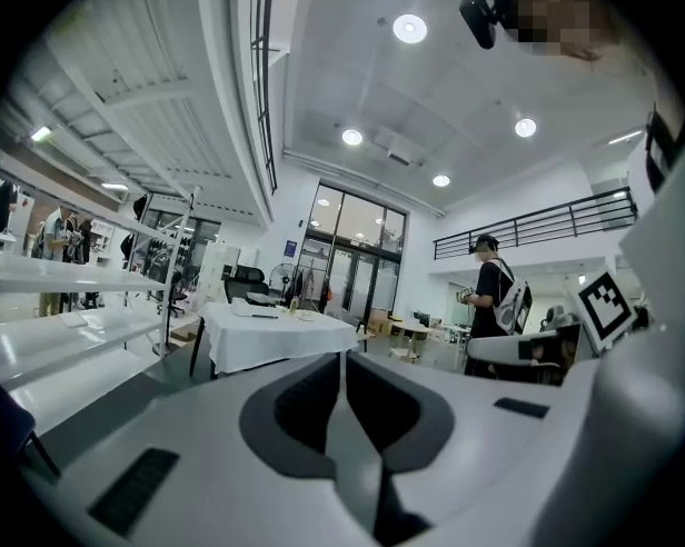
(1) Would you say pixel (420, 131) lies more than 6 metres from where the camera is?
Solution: no
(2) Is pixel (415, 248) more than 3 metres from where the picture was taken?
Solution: yes
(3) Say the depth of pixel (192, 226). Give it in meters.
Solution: 3.94 metres from the camera.
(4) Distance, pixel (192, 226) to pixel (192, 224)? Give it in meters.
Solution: Close to 0.07 metres.
